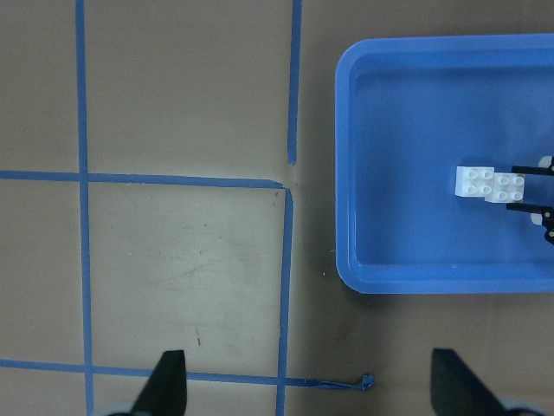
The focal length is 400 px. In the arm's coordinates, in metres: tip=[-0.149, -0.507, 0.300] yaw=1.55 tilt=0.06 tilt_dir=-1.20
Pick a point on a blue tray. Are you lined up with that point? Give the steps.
Blue tray: at (428, 106)
Where the gripper would land: (303, 225)
Offset right in the picture ≈ 0.136 m
Offset up in the picture ≈ 0.133 m
Picture right, in the arm's axes = (cos(yaw), sin(yaw)) = (cos(1.55), sin(1.55)) = (0.021, 1.000)
Picture up, in the arm's axes = (-sin(yaw), cos(yaw)) = (-1.000, 0.021)
Move = offset right * picture right + offset up * picture up = 0.136 * (0.021, 1.000) + 0.133 * (-1.000, 0.021) = (-0.130, 0.139) m
Target = tip + move = (-0.149, -0.507) + (-0.130, 0.139) = (-0.279, -0.368) m
Length of the move = sqrt((-0.130)^2 + 0.139^2) = 0.190 m
Lined up (within 0.02 m)? 0.190 >= 0.02, so no
